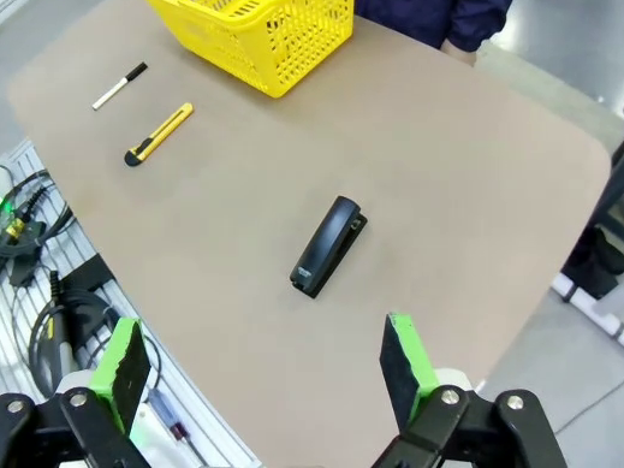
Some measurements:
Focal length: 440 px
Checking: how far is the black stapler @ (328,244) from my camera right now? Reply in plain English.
The black stapler @ (328,244) appears at a camera distance of 481 millimeters.
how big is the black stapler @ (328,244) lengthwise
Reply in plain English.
The longest measurement of the black stapler @ (328,244) is around 117 millimeters.
